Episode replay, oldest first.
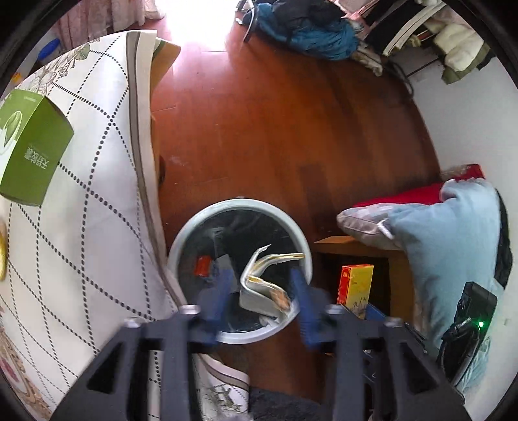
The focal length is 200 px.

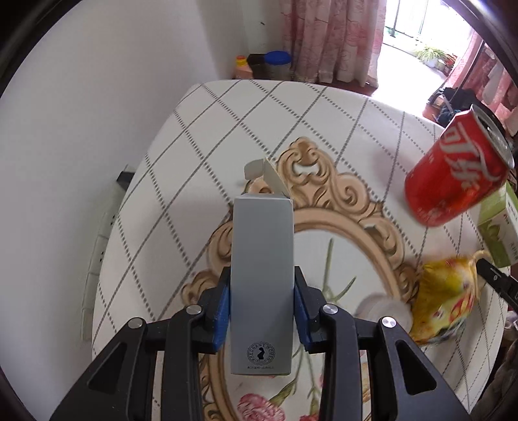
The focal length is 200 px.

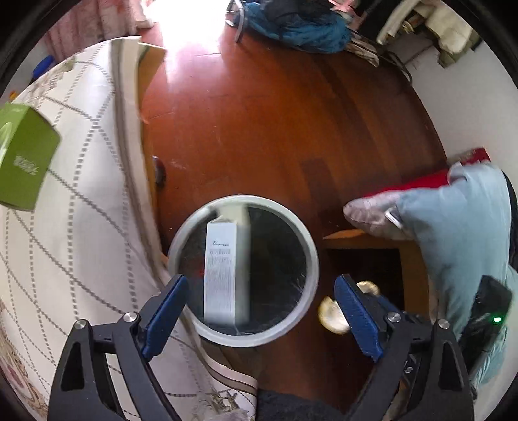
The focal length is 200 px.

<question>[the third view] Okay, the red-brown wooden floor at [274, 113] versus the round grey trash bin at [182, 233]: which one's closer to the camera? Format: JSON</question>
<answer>{"value": "round grey trash bin"}</answer>
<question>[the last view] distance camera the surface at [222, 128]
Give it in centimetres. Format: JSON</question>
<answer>{"value_cm": 59.0}</answer>
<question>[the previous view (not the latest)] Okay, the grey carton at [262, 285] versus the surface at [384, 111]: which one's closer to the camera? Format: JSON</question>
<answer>{"value": "grey carton at [262, 285]"}</answer>
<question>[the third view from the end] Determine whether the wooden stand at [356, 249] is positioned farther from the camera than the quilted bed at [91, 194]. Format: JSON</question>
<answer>{"value": true}</answer>
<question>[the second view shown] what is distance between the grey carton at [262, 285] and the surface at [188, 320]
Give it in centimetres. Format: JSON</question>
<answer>{"value_cm": 4.1}</answer>
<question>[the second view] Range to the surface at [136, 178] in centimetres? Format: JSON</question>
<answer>{"value_cm": 19.3}</answer>
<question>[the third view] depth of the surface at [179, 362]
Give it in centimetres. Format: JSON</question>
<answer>{"value_cm": 12.7}</answer>
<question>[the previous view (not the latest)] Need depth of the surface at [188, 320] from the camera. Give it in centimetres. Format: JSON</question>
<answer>{"value_cm": 6.9}</answer>
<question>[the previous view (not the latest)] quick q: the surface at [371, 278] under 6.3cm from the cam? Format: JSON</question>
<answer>{"value": false}</answer>
